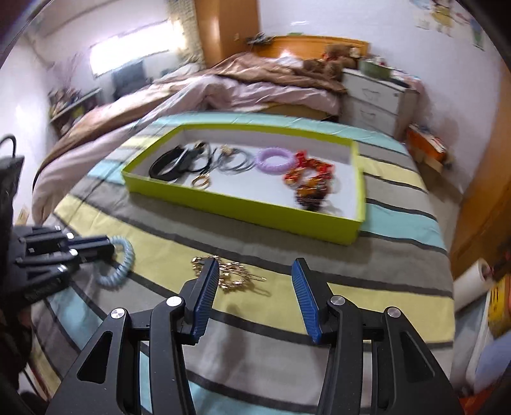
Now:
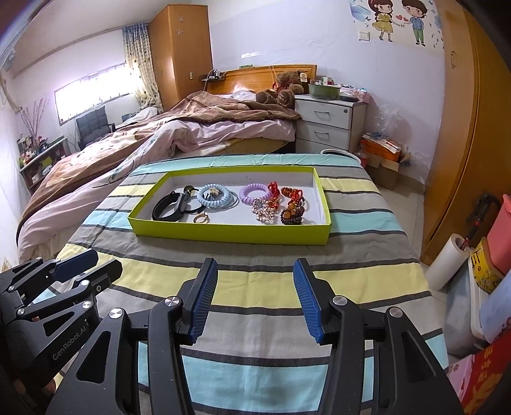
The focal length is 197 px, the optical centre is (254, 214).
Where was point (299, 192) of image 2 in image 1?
[331, 167]
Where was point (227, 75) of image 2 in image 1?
[274, 40]
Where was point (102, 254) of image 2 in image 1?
[93, 210]
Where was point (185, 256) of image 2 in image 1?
[169, 225]
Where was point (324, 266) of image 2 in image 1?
[340, 278]
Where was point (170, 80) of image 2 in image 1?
[214, 40]
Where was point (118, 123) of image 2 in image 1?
[156, 77]
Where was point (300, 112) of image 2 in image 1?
[347, 86]
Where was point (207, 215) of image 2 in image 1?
[209, 177]
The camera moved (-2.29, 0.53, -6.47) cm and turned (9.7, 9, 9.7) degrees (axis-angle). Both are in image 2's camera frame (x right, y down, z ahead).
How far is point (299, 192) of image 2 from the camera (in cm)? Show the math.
Match in image 1: (331, 167)
Lens distortion: too large to triangulate
Estimated depth: about 29.6 cm
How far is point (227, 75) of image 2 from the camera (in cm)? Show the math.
Match in image 1: (274, 40)
Lens distortion: too large to triangulate
Estimated depth: about 184.0 cm
